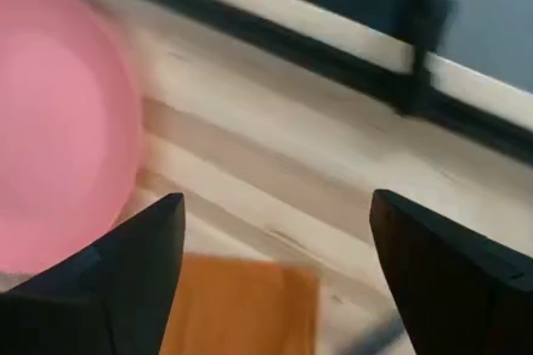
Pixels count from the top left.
In the left-right direction, the plate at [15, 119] is displaced from the claw by 212 millimeters left.
The along-axis distance from the fingertips to the napkin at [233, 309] works out to 137 millimeters.
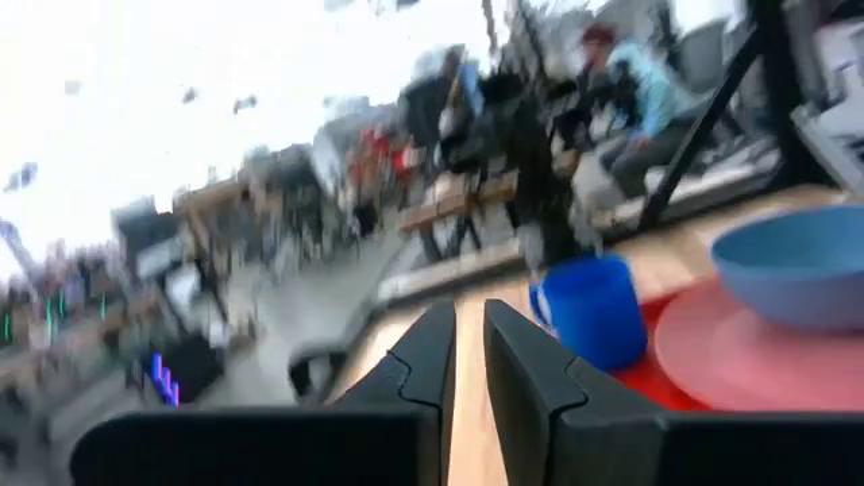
In the left-right direction, the cup at [593, 309] is displaced from the claw by 135 millimeters right.
The along-axis distance from the fingertips to the cup at [593, 309] works out to 262 millimeters.
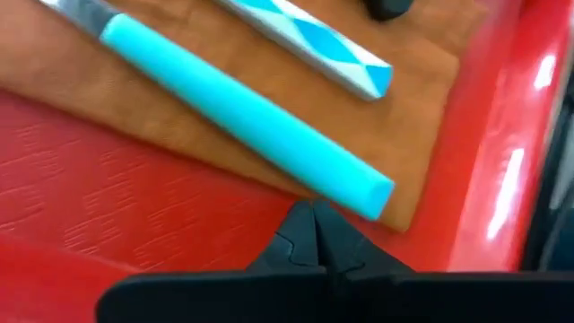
In the left-right direction, the turquoise handle at [260, 121] is displaced from the claw by 20 millimeters left.
The along-axis distance from the fingertips to the turquoise handle at [260, 121] works out to 7 millimeters.
